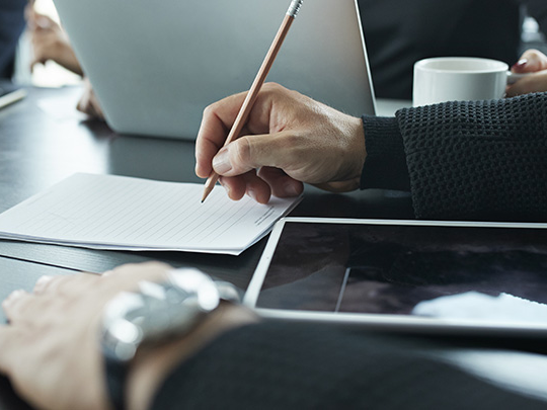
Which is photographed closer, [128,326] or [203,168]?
[128,326]

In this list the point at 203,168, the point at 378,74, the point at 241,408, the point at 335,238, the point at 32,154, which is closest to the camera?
the point at 241,408

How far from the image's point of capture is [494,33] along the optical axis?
1396 mm

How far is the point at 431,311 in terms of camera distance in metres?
0.45

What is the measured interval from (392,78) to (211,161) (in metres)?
0.80

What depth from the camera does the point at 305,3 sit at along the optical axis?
29.5 inches

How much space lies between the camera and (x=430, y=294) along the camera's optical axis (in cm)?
47

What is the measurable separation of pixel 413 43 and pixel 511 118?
2.48ft

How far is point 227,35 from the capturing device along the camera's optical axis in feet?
2.70

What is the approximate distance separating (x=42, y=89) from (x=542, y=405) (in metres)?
1.25

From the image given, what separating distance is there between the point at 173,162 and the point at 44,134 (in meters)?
0.28

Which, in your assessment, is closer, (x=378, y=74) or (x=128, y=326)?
(x=128, y=326)

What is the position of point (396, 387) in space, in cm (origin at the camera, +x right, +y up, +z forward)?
(7, -10, 33)

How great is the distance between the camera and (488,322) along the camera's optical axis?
431mm

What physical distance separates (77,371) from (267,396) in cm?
12

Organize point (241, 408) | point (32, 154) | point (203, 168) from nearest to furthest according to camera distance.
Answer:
1. point (241, 408)
2. point (203, 168)
3. point (32, 154)

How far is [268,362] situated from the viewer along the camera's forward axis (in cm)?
35

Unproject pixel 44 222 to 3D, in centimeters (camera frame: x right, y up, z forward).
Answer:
(-25, -2, 68)

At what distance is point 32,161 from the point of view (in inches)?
36.3

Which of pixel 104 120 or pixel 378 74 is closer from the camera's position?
pixel 104 120

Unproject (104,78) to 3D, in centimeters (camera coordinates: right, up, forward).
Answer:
(-25, 19, 95)

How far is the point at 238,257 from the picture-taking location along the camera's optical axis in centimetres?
61

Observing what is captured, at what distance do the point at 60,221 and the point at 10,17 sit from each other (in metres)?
1.94
